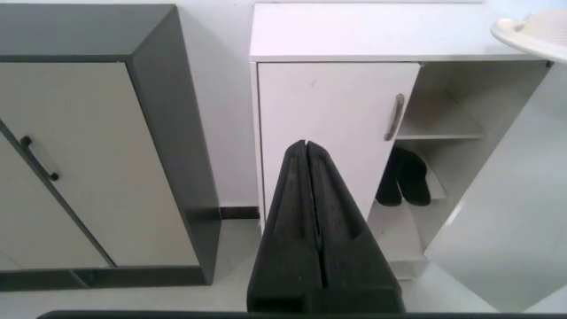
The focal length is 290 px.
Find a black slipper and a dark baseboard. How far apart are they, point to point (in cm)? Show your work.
Black slipper: at (412, 182), depth ≈ 79.9 cm
Dark baseboard: at (231, 213), depth ≈ 114.6 cm
Gap in the image plane ≈ 57.2 cm
Depth gap = 114.6 − 79.9 = 34.7 cm
Total distance = √(gap in the image plane² + depth gap²) = √(57.2² + 34.7²) = 66.9 cm
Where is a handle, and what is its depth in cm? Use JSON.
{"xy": [51, 176], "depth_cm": 58.8}
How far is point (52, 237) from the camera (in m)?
0.754
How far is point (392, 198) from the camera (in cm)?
76.6
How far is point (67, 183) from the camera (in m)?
0.609
